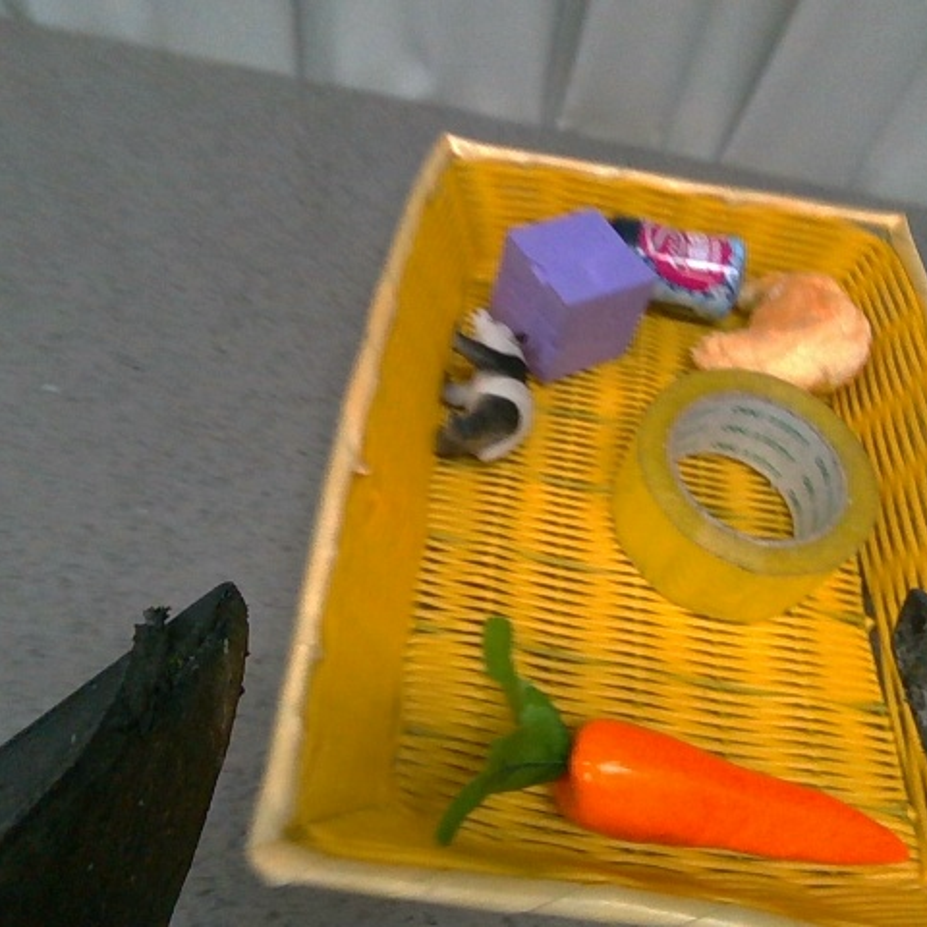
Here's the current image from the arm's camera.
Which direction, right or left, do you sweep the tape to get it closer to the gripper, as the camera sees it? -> left
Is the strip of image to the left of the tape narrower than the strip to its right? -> no
